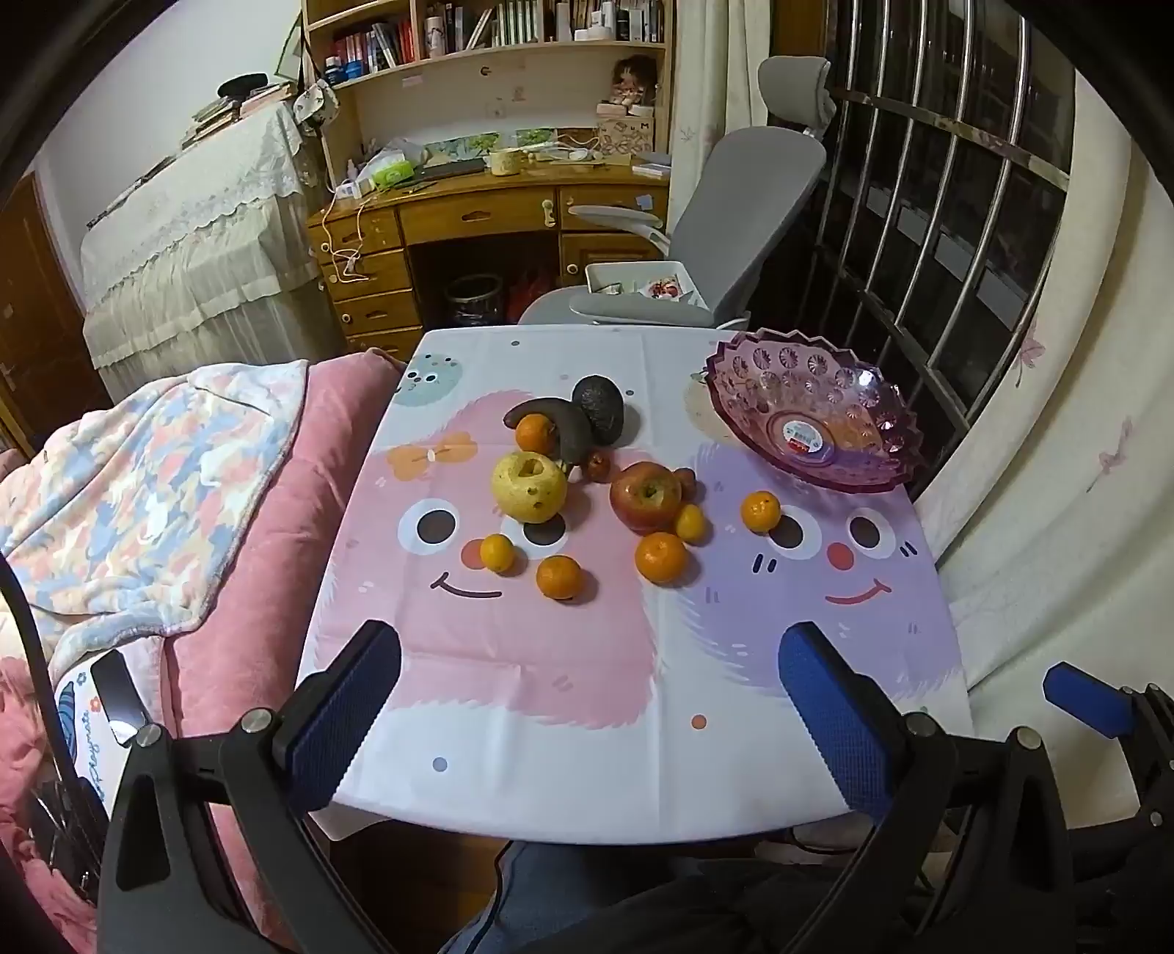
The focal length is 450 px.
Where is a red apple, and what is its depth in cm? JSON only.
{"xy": [646, 495], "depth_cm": 41.0}
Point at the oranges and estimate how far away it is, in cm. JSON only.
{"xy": [662, 558], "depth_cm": 38.4}
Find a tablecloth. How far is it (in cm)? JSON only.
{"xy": [513, 683], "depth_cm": 35.2}
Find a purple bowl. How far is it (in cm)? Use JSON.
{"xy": [741, 389], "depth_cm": 52.1}
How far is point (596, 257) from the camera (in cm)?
125.6
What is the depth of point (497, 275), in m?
1.635
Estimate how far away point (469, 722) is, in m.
0.331
